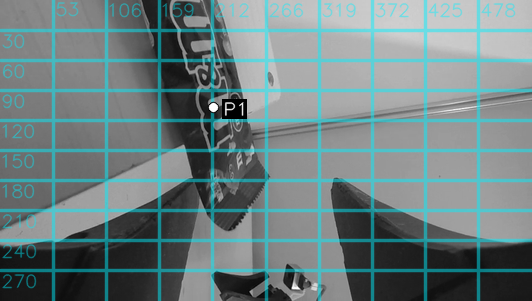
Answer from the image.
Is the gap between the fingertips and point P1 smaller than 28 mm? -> No
